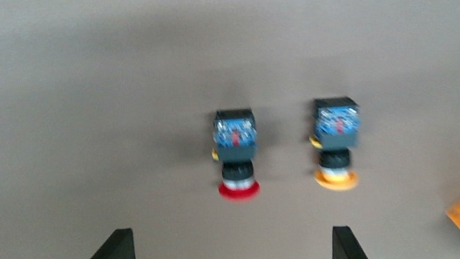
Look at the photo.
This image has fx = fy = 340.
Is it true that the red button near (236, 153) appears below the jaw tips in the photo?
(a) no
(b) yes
(a) no

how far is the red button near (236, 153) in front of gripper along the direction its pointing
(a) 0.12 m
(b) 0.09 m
(a) 0.12 m

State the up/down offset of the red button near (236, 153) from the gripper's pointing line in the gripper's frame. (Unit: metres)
up 0.01 m

